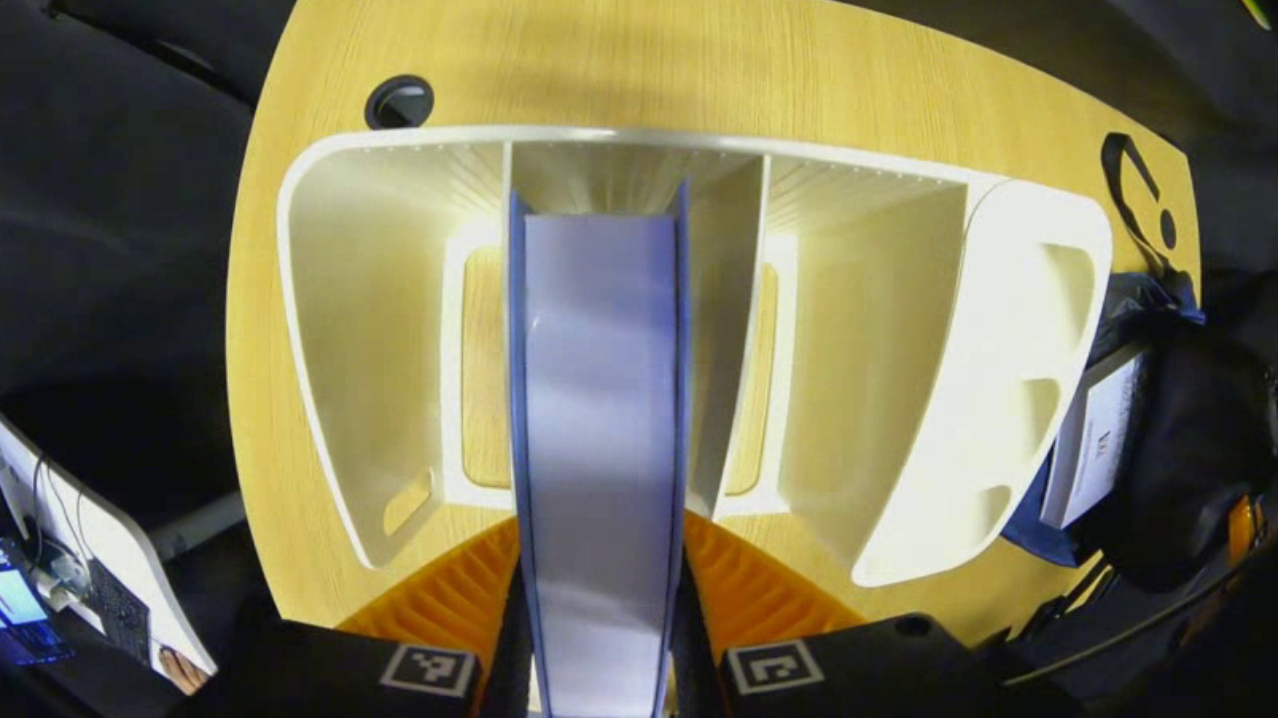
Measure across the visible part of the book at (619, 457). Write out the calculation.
Actual span ≈ 4.1 cm
Opposite edges: (513, 457), (685, 457)
Apparent span = 685 − 513 = 172 px
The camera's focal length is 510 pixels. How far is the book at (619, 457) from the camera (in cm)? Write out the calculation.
Distance = focal length × actual span / apparent span = 510 × 4.1 / 172 = 12.2 cm
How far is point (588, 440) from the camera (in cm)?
11.4
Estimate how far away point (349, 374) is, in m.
0.202
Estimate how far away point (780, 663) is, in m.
0.062
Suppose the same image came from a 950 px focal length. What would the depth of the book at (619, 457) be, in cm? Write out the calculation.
Distance = focal length × actual span / apparent span = 950 × 4.1 / 172 = 22.6 cm
